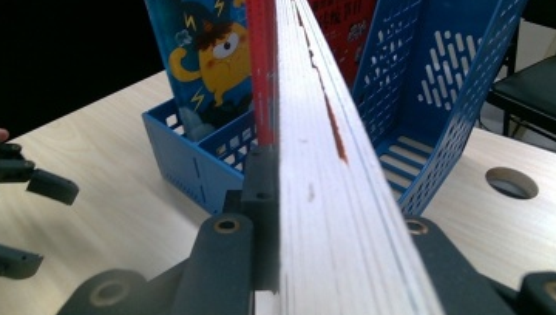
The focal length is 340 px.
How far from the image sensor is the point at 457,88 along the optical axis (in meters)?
0.368

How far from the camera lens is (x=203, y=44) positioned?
34.3 cm

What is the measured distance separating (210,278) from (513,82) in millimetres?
1227

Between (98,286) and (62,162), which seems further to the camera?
(62,162)

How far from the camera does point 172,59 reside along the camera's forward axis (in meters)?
0.329

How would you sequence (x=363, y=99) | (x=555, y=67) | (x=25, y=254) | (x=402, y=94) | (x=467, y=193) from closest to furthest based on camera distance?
(x=25, y=254)
(x=363, y=99)
(x=467, y=193)
(x=402, y=94)
(x=555, y=67)

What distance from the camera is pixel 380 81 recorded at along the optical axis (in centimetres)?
33.8

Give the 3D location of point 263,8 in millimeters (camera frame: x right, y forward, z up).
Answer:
(-12, 259, 116)

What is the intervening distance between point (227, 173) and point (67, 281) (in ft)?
0.582

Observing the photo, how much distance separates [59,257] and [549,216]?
1.567 ft

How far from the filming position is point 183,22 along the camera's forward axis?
32.1 centimetres

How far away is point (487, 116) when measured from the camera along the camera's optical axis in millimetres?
1534

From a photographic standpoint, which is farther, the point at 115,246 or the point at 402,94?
the point at 402,94

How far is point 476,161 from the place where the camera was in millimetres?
401

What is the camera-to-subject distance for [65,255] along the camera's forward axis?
12.35 inches

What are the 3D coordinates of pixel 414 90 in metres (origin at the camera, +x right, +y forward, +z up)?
(0.162, 0.400, 0.080)

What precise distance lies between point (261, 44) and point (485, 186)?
11.30 inches
